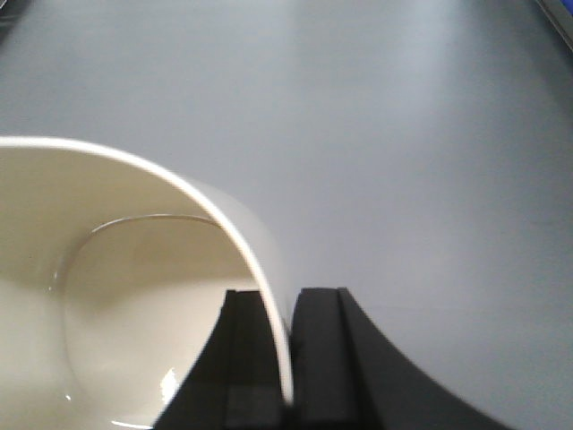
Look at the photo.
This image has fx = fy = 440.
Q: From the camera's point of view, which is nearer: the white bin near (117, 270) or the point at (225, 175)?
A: white bin near (117, 270)
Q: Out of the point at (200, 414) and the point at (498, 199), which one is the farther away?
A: point at (498, 199)
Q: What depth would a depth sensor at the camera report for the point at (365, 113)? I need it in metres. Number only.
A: 1.63
